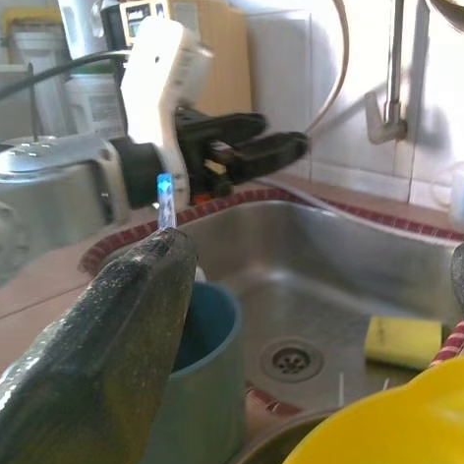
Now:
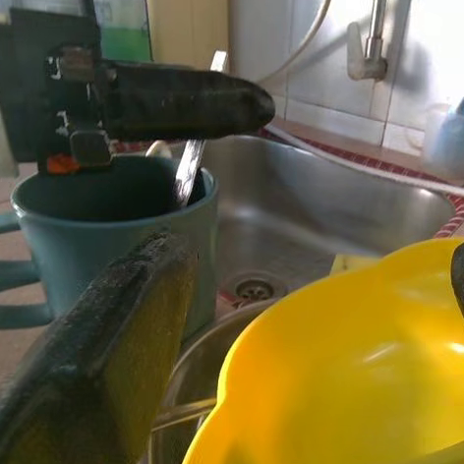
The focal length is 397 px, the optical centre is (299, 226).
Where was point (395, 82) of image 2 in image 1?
[417, 140]
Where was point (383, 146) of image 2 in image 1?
[410, 203]
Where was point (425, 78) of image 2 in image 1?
[446, 136]
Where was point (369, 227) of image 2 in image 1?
[402, 287]
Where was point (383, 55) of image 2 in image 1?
[402, 117]
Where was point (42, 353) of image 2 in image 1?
on the gripper
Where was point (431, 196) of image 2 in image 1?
hidden
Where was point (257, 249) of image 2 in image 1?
[291, 313]
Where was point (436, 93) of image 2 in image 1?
[459, 150]
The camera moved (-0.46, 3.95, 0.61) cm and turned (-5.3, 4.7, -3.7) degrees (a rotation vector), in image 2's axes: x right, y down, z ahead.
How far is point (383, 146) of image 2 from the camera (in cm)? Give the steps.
In image 1: (410, 203)
Lens distortion: small
Without the rotation = (410, 203) rotated by (5.3, -4.7, 3.7) degrees = (379, 173)
Parallax in y = 173 - 146 = 27 px
Pixels from centre = 173 - 226 = -53 px
Depth = (focal length × move down - pixels from centre × move ahead) / parallax = (397 × 3.95 - (-53) × 0.61) / 27 = (1568.15 - (-32.33)) / 27 = 1600.48 / 27 = 59.3 cm
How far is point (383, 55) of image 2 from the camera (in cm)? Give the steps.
In image 1: (402, 117)
Lens distortion: small
Without the rotation = (402, 117) rotated by (5.3, -4.7, 3.7) degrees = (378, 85)
Parallax in y = 85 - 55 = 30 px
Pixels from centre = 85 - 226 = -141 px
Depth = (focal length × move down - pixels from centre × move ahead) / parallax = (397 × 3.95 - (-141) × 0.61) / 30 = (1568.15 - (-86.01)) / 30 = 1654.16 / 30 = 55.1 cm
